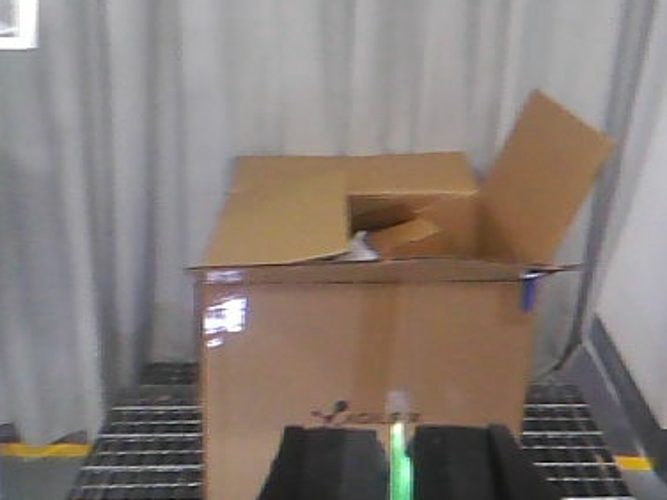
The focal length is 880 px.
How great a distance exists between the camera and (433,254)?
1610mm

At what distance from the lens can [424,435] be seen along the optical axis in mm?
104

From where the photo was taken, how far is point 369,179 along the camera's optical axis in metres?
1.692

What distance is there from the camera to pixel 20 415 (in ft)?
6.386

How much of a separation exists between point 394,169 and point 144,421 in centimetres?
69.0

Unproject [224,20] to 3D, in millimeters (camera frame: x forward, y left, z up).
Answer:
(1717, 208, 443)

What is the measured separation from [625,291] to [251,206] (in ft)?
3.063

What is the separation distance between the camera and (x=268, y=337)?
125.2 cm

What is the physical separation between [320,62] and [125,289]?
63.1cm

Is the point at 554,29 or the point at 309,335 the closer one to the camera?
the point at 309,335

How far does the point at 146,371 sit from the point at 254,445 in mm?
734

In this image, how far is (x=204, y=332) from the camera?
124.4 cm

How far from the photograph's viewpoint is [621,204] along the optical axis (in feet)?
5.785

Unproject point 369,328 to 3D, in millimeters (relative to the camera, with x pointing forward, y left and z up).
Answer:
(1253, -52, -113)

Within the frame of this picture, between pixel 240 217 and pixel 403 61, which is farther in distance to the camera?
pixel 403 61

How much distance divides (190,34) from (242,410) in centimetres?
79.3

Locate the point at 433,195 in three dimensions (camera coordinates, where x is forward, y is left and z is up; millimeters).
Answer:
(1633, -187, 102)

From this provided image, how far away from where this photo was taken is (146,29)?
5.606 ft

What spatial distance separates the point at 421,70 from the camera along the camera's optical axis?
1.743 meters

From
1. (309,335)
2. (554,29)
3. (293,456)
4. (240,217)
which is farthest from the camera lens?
(554,29)

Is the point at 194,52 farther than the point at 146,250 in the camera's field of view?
No

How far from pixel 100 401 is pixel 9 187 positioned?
1.569ft

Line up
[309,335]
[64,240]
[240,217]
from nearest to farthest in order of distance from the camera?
[309,335] < [240,217] < [64,240]
